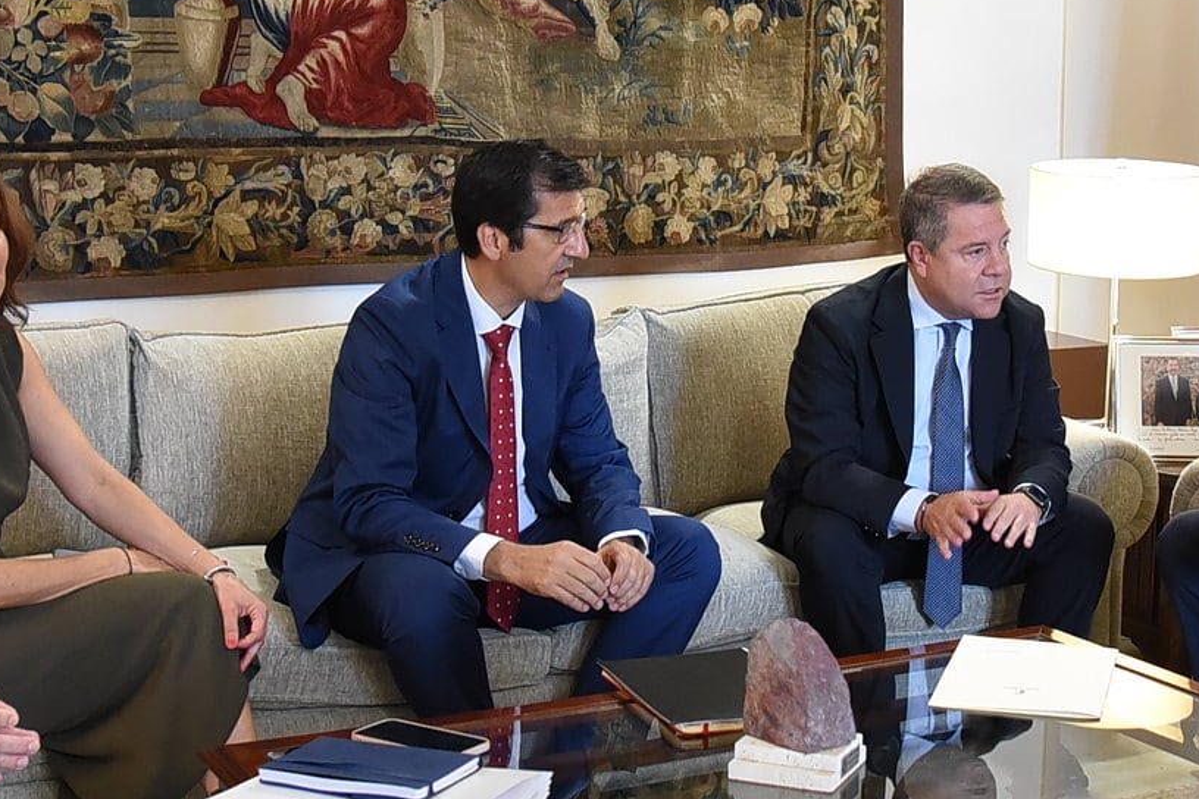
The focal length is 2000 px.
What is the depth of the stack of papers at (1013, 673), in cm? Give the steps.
Opposite edges: (942, 673), (1111, 683)
Physical size across the view ~ 23.3 cm
Apparent size = sqrt((1111 - 942)**2 + (683 - 673)**2) = 169 px
Distance from the camera = focal length * physical size / apparent size = 2000 * 23.3 / 169 = 275.7 cm
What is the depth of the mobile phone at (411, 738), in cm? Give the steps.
Opposite edges: (357, 727), (490, 744)
Physical size across the view ~ 16.3 cm
Apparent size = sqrt((490 - 357)**2 + (744 - 727)**2) = 134 px
Distance from the camera = focal length * physical size / apparent size = 2000 * 16.3 / 134 = 243.3 cm
